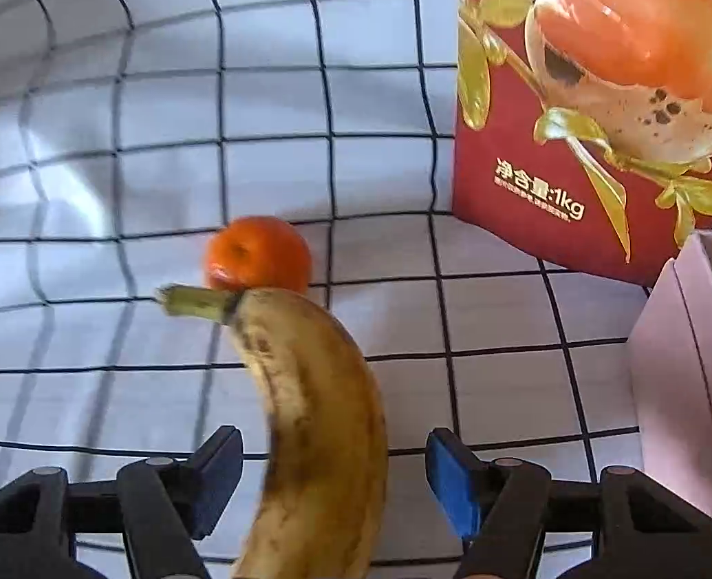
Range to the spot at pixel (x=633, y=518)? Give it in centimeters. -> 7.3 cm
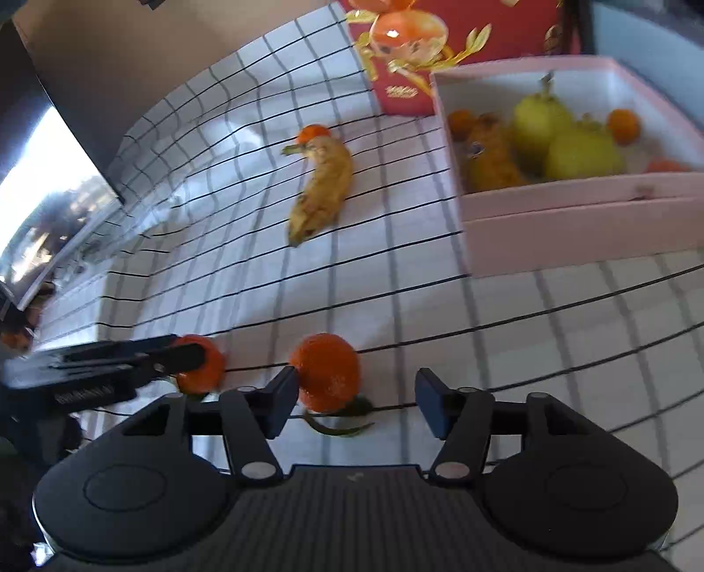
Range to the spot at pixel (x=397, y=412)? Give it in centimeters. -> 17.3 cm
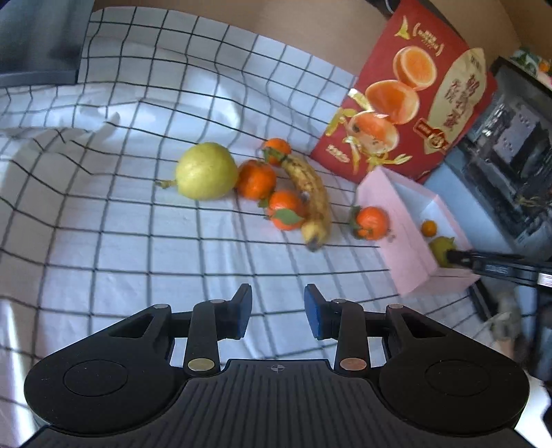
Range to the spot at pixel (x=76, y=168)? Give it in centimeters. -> 20.5 cm
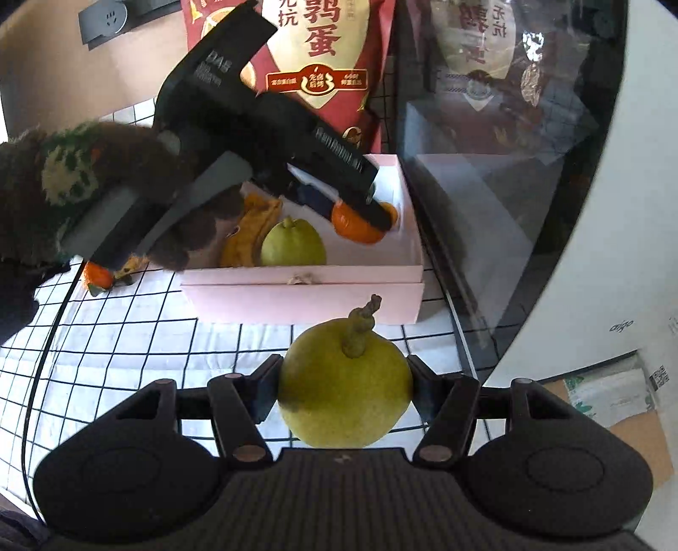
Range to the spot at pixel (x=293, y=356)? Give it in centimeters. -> 11.3 cm
